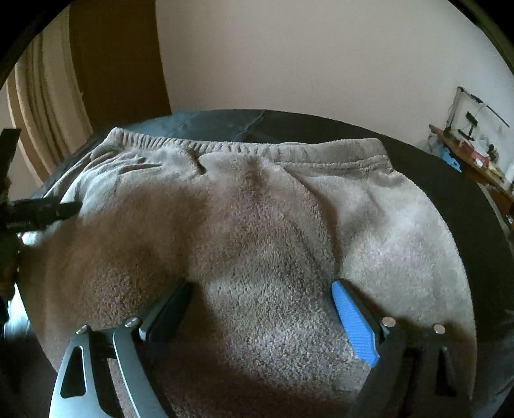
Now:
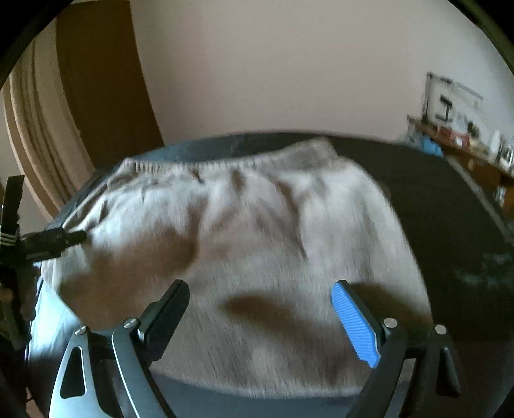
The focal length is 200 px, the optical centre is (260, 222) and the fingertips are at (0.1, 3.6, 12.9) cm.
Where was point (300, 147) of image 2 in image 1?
[344, 141]
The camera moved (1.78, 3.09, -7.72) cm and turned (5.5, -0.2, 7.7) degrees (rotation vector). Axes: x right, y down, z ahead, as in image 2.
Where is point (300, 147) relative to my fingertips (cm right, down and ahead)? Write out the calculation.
Match in image 1: (344, 141)
Lens distortion: too large to triangulate
Depth by eye ≈ 26.9 cm
Right of the camera ≈ 5.8 cm
Down from the camera ≈ -10.9 cm
From the fingertips = (right, down, depth) − fingertips = (5.8, -10.9, 26.9) − (0.1, 3.6, 12.9) = (5.7, -14.5, 14.0) cm
Would closing now pinch that exact spot? no
